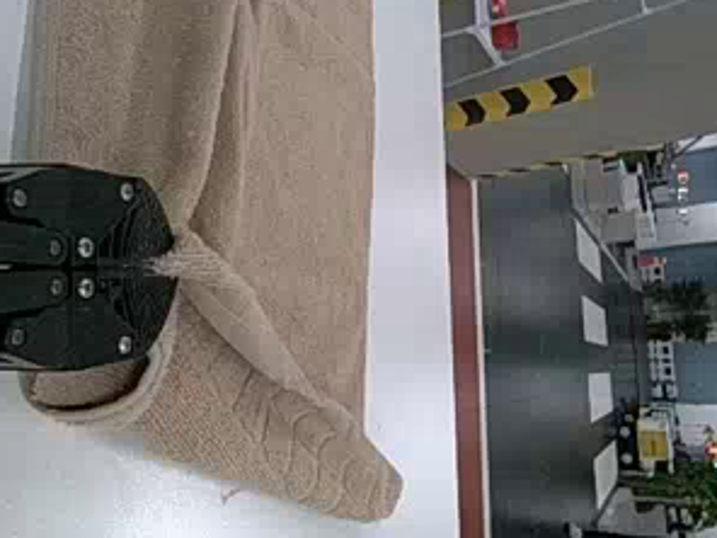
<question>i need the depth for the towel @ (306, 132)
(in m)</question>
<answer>From where the picture was taken, the towel @ (306, 132) is about 0.375 m away.</answer>
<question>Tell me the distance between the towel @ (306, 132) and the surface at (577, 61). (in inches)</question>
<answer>The surface at (577, 61) lies at a distance from the towel @ (306, 132) of about 80.5 in.</answer>
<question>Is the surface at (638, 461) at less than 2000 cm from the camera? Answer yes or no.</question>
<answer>Yes</answer>
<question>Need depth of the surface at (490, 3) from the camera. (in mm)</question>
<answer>The depth of the surface at (490, 3) is 2056 mm.</answer>
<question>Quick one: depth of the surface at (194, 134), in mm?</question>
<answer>The range from the camera to the surface at (194, 134) is 270 mm.</answer>
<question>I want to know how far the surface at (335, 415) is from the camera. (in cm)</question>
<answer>Looking through the camera, the surface at (335, 415) is about 34.9 cm away.</answer>
